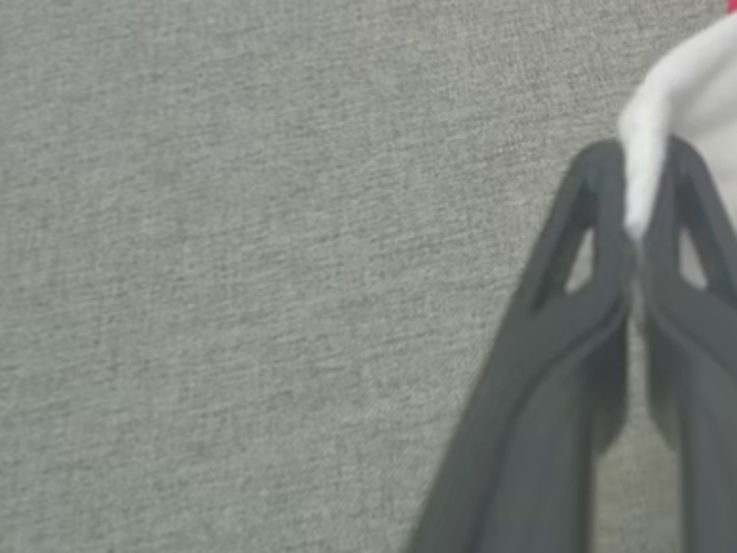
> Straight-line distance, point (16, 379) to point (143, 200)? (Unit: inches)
About 1.8 inches
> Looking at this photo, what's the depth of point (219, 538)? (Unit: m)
About 0.208 meters
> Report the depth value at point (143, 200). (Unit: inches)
About 9.5 inches
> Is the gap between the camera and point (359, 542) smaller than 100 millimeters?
No
